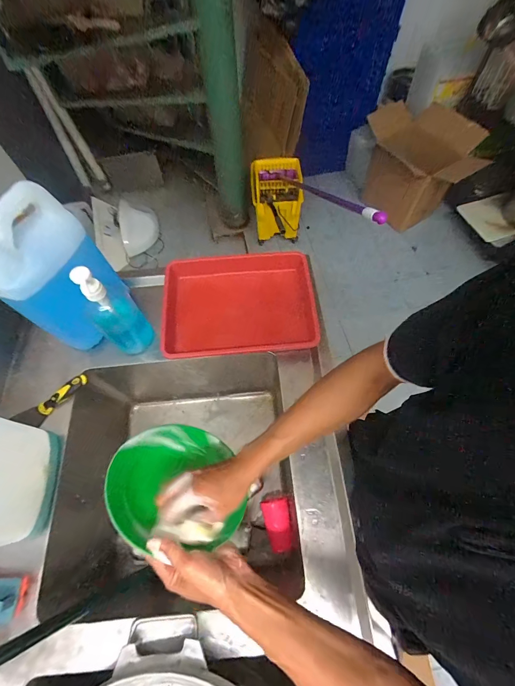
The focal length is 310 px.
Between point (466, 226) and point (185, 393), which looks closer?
point (185, 393)

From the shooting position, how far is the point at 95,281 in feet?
1.757

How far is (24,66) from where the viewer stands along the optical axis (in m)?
1.536

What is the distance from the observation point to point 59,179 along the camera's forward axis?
5.957 ft

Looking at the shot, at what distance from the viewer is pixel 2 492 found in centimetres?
48.5

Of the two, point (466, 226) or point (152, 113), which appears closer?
point (152, 113)

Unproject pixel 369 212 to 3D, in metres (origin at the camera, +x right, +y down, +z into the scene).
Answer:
(0.274, -0.318, 0.746)

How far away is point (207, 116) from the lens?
142.6 centimetres

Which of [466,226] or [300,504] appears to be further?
[466,226]

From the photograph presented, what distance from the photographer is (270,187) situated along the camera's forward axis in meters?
1.595

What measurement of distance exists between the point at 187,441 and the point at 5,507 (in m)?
0.291

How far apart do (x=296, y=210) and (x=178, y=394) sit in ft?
4.017

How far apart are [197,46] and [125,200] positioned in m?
1.127

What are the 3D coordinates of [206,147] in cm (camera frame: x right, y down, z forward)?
(-27.1, -103.8, 162.3)

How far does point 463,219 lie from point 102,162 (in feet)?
7.306

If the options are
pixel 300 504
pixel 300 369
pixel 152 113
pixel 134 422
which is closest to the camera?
pixel 300 504

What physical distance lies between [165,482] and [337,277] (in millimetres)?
1358

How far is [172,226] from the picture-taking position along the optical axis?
2.019 metres

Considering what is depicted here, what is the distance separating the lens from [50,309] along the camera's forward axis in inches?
21.70

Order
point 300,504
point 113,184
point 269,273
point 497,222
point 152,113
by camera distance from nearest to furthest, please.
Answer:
1. point 300,504
2. point 269,273
3. point 152,113
4. point 497,222
5. point 113,184

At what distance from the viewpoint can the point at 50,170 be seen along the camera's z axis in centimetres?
180.2

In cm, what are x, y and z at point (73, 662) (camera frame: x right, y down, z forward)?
(-28.8, 49.9, 47.9)

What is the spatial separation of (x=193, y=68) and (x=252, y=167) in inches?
18.63
